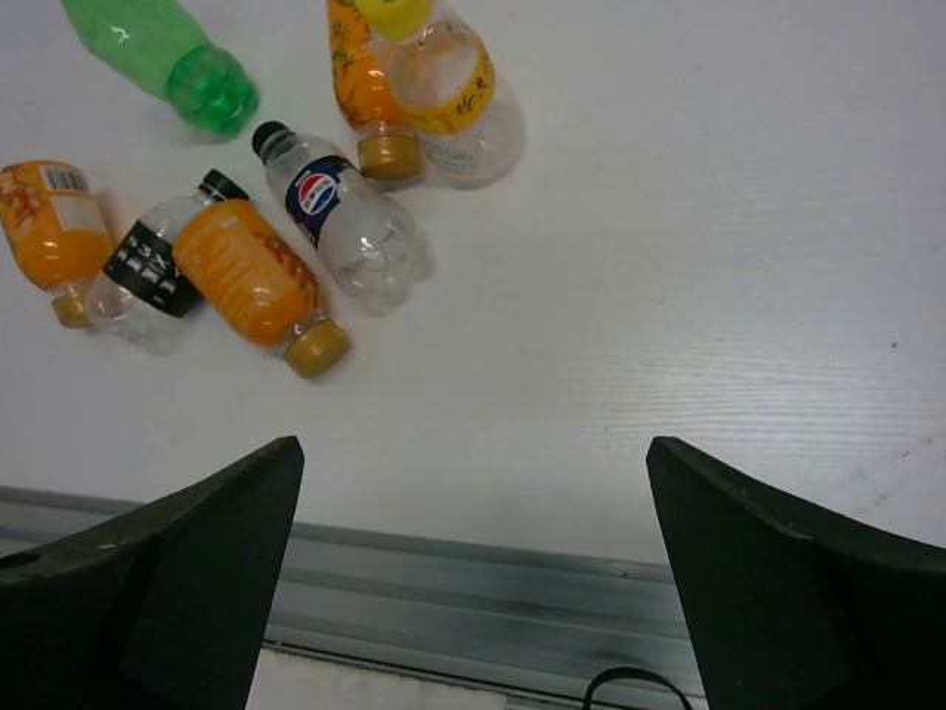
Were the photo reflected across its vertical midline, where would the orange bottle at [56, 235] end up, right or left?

right

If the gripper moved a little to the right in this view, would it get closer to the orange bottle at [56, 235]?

no

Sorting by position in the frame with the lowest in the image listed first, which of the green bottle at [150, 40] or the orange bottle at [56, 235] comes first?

the orange bottle

